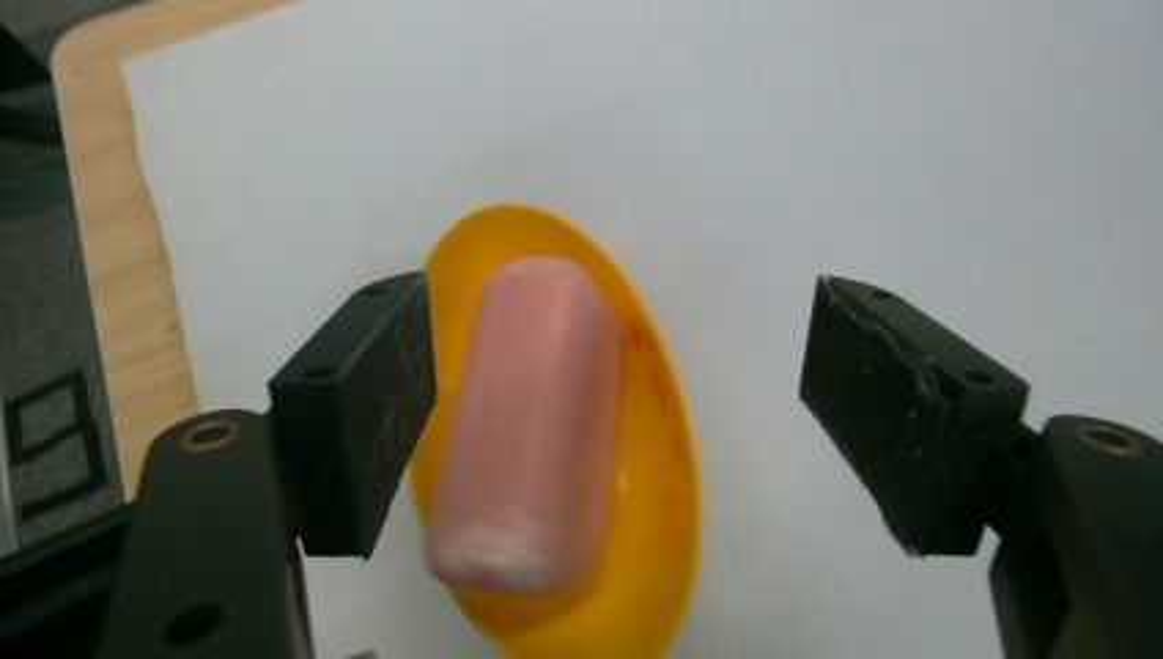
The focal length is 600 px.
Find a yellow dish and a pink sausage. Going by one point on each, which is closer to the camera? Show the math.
Yellow dish: pixel (654, 413), depth ≈ 16.5 cm
Pink sausage: pixel (530, 418), depth ≈ 11.5 cm
Comparison: 11.5 < 16.5
Answer: pink sausage
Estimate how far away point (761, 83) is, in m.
0.264
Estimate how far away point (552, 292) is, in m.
0.126
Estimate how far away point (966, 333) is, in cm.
21.7
